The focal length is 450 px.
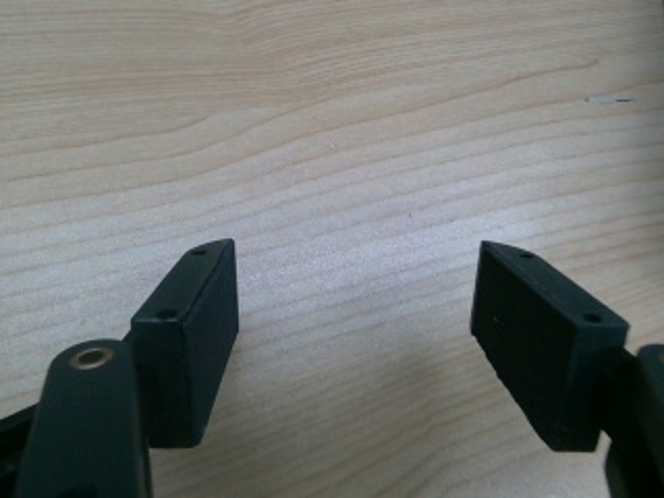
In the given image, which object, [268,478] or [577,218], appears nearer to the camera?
[268,478]

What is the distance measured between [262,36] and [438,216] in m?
0.09

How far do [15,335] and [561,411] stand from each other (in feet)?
0.39

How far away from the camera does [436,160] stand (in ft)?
0.49

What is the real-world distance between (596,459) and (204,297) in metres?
0.10

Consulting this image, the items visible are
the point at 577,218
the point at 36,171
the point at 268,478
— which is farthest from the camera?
the point at 577,218

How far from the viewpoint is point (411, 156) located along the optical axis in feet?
0.49

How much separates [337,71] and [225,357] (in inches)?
4.50

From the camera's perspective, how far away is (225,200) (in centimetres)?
13.1

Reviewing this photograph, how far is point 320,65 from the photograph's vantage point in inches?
6.34

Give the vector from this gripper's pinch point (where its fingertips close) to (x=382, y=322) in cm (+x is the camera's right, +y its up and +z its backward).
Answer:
(0.9, -1.2, -0.8)

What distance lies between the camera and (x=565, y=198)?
0.15m

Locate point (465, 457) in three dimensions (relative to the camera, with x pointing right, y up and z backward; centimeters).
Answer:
(3.2, -5.0, -11.0)

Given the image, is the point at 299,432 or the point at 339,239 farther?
the point at 339,239

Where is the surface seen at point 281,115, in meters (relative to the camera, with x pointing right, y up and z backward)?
(-0.017, 0.044, -0.148)

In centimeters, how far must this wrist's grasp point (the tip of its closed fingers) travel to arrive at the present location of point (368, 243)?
2.1

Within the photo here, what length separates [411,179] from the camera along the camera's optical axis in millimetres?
145

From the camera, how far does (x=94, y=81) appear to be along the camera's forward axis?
142mm

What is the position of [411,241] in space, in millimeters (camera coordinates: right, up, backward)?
(23, 2, -134)

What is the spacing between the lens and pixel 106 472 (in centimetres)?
4.6

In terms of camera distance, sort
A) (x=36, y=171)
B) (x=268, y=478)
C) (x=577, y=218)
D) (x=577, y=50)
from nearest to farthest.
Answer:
(x=268, y=478), (x=36, y=171), (x=577, y=218), (x=577, y=50)

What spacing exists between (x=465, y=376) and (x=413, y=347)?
15 mm

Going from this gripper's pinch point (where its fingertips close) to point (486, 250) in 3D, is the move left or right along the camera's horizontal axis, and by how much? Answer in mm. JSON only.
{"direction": "right", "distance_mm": 27}

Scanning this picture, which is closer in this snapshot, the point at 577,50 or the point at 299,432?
the point at 299,432

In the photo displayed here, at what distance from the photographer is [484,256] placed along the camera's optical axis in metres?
0.10

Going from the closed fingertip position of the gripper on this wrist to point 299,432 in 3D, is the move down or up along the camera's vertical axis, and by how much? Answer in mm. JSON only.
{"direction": "down", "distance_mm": 36}
